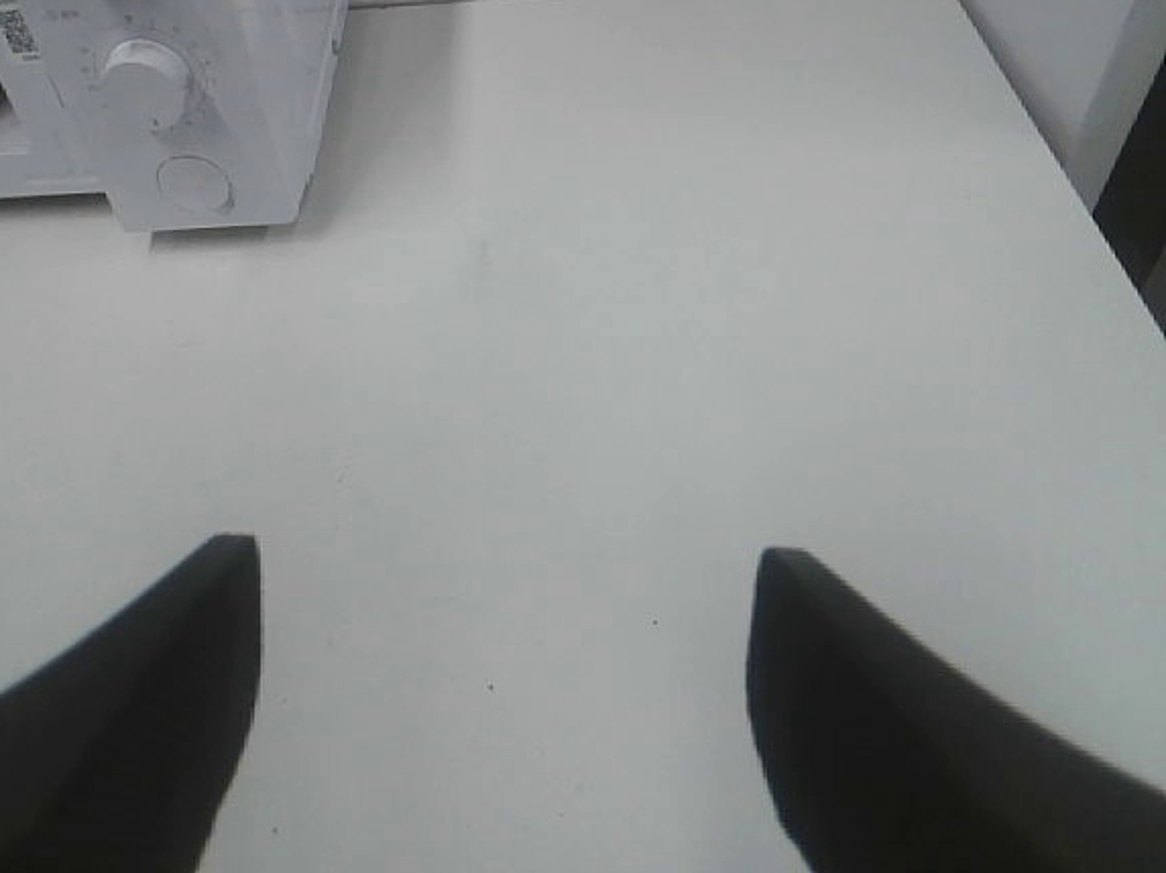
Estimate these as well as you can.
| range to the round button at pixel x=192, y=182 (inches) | 20.1 |
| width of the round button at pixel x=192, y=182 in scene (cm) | 3.5 |
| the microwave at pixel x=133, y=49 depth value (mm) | 448 |
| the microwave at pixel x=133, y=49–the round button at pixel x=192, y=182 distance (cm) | 7.9 |
